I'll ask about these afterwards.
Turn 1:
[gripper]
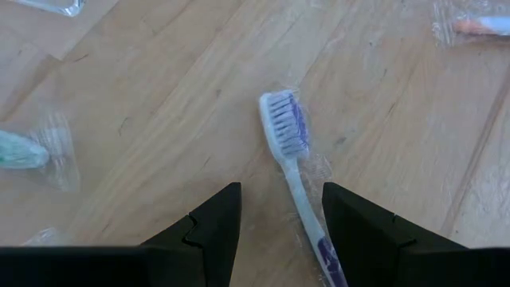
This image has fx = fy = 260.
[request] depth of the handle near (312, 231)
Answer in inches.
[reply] 4.4 inches
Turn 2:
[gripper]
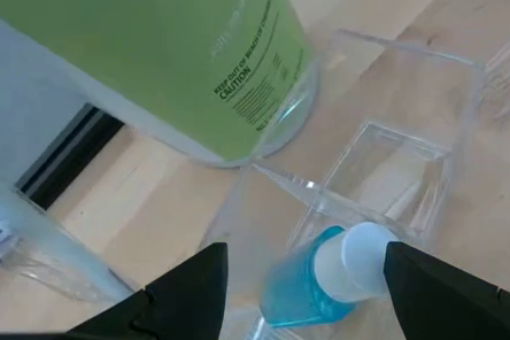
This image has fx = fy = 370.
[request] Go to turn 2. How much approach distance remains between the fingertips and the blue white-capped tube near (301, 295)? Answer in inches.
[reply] 0.7 inches
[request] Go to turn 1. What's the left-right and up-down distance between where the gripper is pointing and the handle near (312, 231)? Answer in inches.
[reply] right: 0.6 inches, down: 0.7 inches
